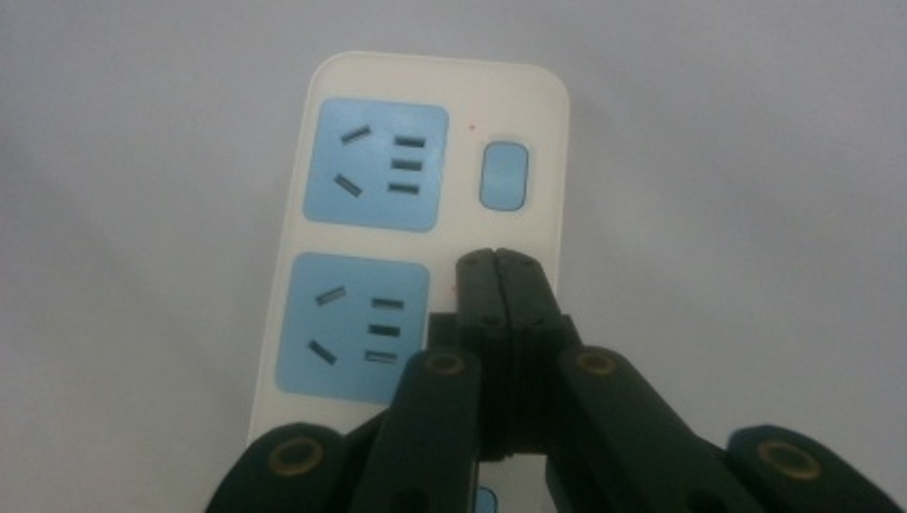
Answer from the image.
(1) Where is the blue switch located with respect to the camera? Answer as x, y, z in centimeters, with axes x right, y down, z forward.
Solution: [1.3, -2.0, 11.9]
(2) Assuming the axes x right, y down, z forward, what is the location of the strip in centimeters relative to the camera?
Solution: [-2.4, 0.3, 11.5]
